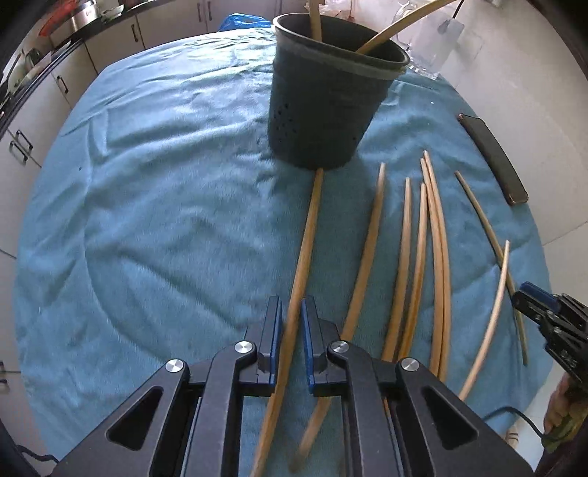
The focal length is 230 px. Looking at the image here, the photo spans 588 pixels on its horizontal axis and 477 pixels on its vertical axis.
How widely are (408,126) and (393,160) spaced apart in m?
0.072

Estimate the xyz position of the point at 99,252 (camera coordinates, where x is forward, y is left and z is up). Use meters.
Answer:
(0.126, 0.147, -0.006)

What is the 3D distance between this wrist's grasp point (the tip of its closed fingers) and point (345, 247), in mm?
52

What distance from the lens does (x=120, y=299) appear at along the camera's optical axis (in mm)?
119

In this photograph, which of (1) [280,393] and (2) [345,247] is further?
(2) [345,247]

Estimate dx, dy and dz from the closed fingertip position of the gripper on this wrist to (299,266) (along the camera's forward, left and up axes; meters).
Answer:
(0.008, -0.005, 0.022)

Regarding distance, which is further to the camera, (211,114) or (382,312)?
(211,114)

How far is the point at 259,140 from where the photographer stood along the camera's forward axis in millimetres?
171

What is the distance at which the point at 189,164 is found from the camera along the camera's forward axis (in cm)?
15.8

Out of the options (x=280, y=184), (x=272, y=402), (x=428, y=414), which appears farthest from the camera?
(x=280, y=184)

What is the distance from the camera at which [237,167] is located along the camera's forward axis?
0.527 feet

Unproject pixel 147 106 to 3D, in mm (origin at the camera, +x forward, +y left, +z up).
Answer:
(180, 163, 155)

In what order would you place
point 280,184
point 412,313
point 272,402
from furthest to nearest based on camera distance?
point 280,184
point 412,313
point 272,402

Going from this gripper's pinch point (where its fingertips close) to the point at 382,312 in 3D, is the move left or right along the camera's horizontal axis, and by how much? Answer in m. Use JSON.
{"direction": "right", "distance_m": 0.060}

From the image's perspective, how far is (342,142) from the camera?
0.140 metres

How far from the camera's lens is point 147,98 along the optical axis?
0.608ft

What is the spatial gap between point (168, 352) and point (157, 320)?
2.1cm

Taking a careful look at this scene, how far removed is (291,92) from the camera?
10.8cm

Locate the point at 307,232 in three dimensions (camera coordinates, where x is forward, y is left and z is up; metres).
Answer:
(0.146, -0.010, 0.008)

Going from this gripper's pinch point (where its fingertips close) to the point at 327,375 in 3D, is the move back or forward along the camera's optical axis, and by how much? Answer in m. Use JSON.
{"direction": "back", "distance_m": 0.061}

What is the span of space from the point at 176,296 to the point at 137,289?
1.21 inches

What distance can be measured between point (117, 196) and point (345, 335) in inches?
7.92

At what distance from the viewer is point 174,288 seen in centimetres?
12.8

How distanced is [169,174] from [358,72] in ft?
0.491

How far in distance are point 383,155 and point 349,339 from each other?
6.22 inches

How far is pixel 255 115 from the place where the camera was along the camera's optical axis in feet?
0.594
